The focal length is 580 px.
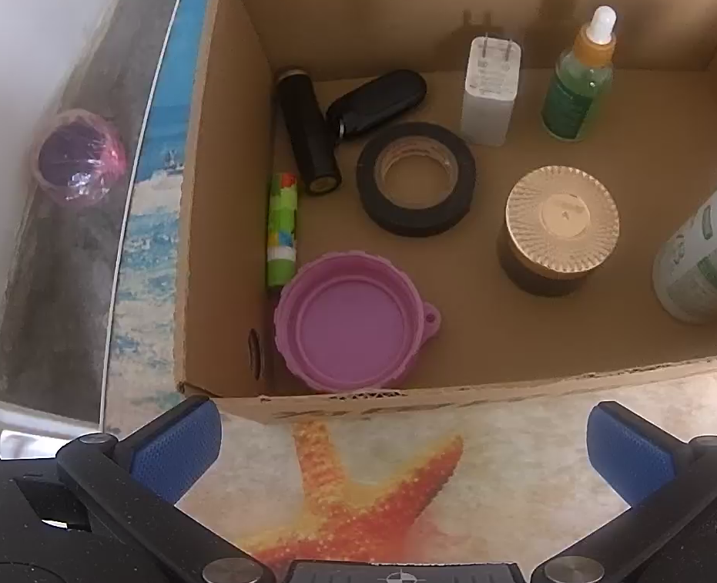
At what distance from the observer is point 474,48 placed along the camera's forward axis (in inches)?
11.13

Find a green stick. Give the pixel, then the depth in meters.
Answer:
[280, 227], 0.296 meters

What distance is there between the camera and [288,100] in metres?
0.32

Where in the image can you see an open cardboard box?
(556, 378)

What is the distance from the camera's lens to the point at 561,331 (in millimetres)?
282

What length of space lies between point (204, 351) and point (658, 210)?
25.4 centimetres

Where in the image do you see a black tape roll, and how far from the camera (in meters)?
(416, 177), 0.310 meters

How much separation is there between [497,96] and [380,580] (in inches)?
10.15

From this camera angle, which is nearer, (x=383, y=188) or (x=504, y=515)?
(x=504, y=515)

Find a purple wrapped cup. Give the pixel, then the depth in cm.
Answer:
[81,156], 80.5 cm

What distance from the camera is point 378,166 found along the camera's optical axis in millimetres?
303

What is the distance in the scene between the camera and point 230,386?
22.2 cm

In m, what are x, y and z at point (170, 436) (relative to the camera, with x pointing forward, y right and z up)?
(0.113, -0.039, -0.030)

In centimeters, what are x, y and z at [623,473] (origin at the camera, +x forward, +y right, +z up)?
(11.2, 5.7, -4.0)

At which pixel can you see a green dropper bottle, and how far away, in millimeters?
(579, 77), 261 millimeters

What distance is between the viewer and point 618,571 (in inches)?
2.33

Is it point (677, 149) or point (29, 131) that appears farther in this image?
point (29, 131)

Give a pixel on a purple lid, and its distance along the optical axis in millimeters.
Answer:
[352,323], 284 millimeters

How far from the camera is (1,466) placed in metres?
0.08

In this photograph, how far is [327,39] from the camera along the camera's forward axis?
0.991ft

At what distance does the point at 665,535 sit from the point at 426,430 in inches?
8.39

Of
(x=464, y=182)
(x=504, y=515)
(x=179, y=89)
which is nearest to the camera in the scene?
(x=504, y=515)

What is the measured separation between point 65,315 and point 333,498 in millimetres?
698
